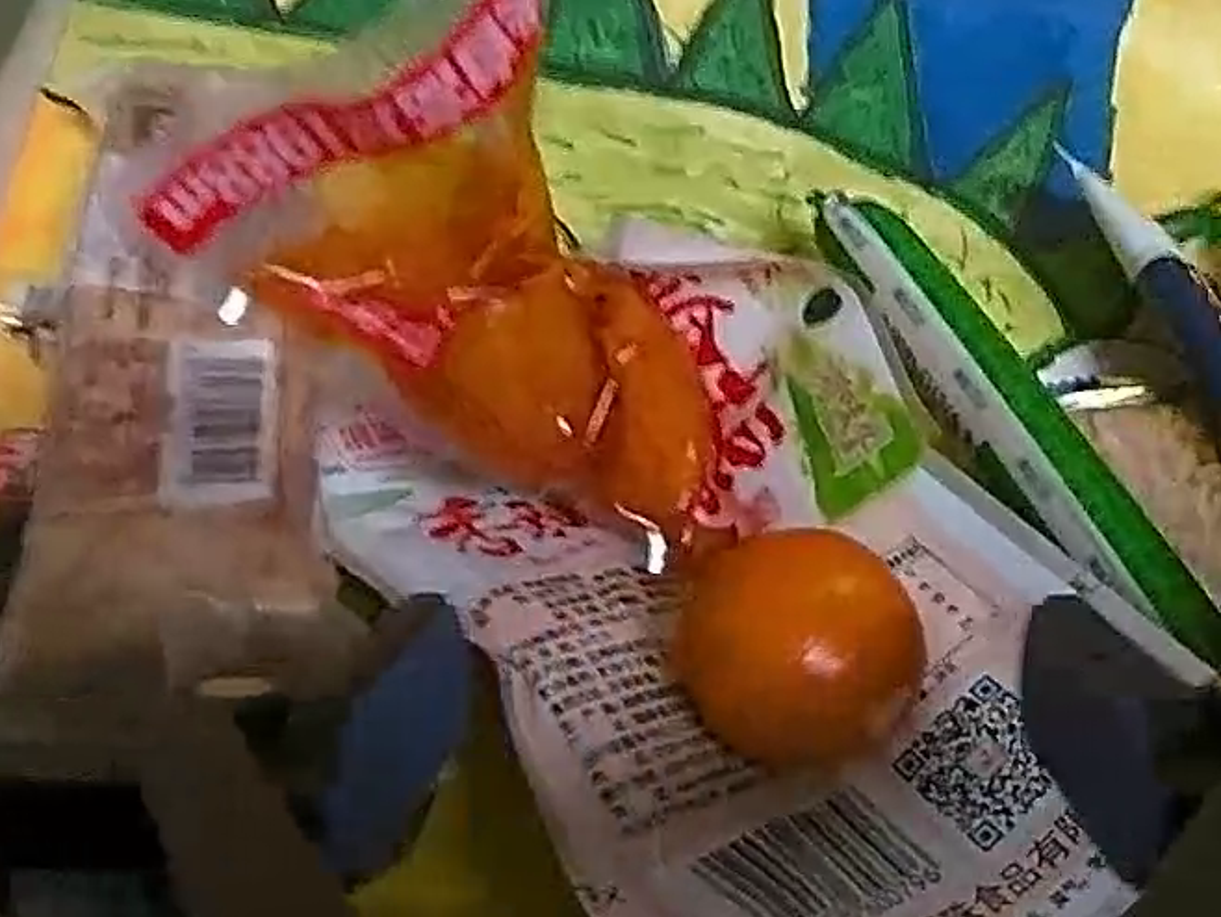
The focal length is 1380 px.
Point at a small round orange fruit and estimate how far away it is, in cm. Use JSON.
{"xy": [802, 656], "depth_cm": 17.8}
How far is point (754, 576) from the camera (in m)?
0.18
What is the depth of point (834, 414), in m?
0.22
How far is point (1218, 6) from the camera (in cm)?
36.0
